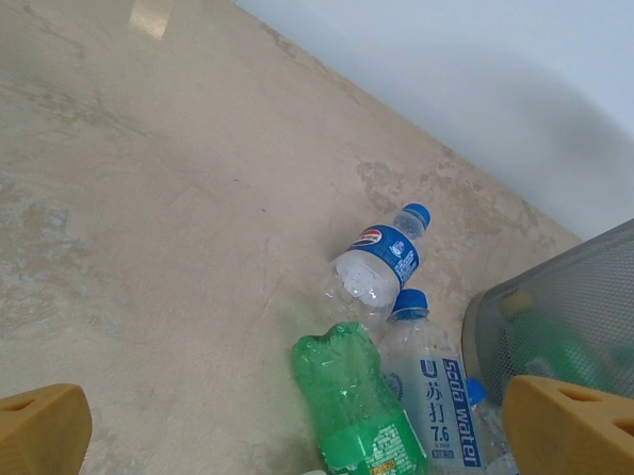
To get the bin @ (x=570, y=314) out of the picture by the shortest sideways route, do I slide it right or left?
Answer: Right
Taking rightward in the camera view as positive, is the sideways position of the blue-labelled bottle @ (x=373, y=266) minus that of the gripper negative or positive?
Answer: Positive
